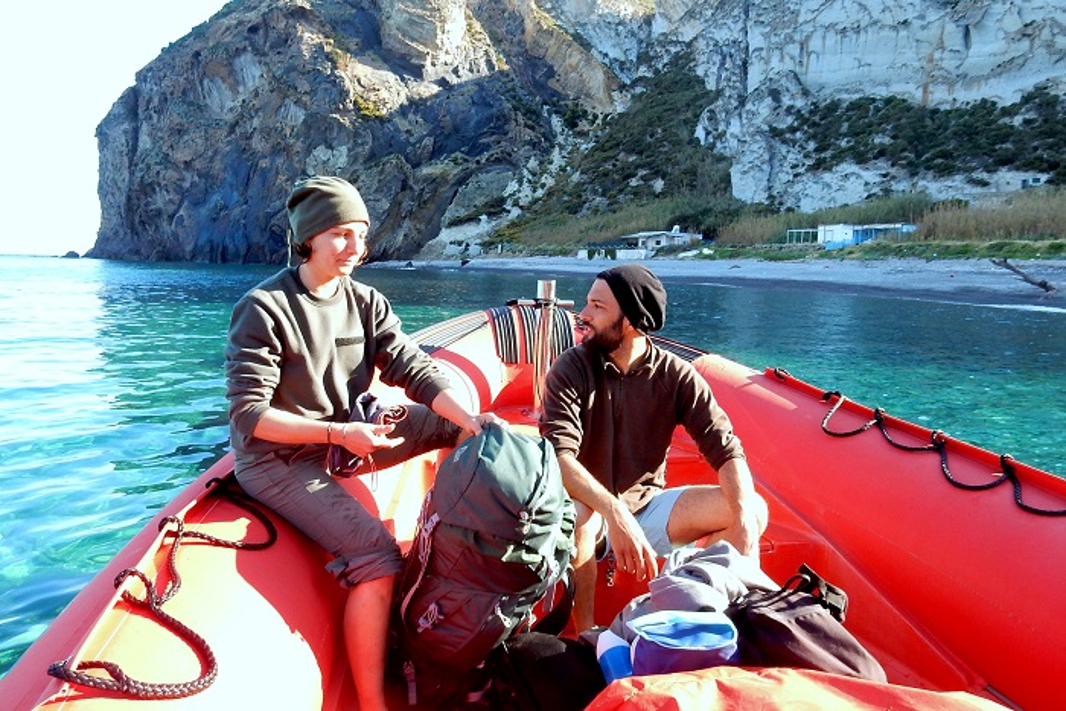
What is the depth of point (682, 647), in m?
1.380
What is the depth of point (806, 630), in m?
1.412
